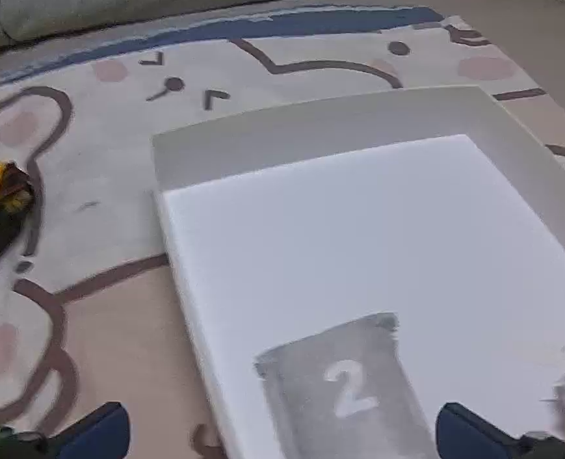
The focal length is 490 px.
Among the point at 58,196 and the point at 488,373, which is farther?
the point at 58,196

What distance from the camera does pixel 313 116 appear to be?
0.351 m

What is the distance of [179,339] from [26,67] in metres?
0.441

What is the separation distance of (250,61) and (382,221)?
0.746 ft

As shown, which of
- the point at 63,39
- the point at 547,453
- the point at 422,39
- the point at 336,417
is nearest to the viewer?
the point at 547,453

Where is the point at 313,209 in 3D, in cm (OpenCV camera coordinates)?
(2.1, -1.4, 33.6)

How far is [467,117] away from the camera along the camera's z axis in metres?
0.390

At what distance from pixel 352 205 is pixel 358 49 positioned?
0.783 ft

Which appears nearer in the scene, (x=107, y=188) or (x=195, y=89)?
(x=107, y=188)

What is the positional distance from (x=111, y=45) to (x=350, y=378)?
18.17 inches

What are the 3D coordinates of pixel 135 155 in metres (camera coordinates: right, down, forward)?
(-0.116, -0.061, 0.373)

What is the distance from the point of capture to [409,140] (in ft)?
1.285

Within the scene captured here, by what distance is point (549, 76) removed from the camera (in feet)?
1.711

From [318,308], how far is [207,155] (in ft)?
0.447

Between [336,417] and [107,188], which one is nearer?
[336,417]

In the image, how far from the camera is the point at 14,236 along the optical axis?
1.056 ft

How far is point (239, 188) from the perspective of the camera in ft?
1.146

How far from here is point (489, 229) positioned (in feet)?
1.084

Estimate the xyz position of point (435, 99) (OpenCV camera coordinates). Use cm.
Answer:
(12.4, -10.9, 37.4)

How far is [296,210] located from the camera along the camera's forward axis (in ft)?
1.101

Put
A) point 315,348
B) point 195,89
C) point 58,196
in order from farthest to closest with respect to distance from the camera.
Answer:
point 195,89 > point 58,196 > point 315,348

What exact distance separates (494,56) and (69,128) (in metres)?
0.436

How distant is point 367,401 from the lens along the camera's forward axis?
21.5 centimetres
